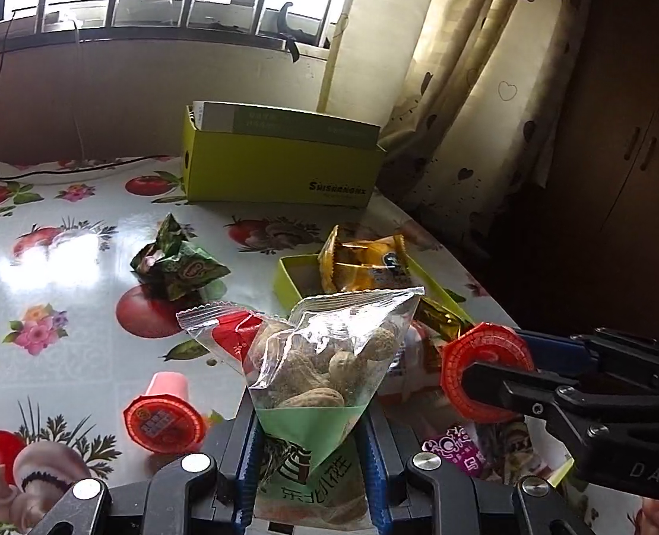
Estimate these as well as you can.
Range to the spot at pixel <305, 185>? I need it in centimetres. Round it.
50

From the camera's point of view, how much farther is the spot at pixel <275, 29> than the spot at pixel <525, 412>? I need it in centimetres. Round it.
52

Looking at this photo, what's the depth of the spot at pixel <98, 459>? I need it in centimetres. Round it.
16

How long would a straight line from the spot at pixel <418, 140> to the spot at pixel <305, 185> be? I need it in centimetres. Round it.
37

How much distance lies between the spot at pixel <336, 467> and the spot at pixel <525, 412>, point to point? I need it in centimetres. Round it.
8

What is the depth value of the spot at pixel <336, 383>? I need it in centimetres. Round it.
10

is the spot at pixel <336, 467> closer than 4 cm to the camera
No

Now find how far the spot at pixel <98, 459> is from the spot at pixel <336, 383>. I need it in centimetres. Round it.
17

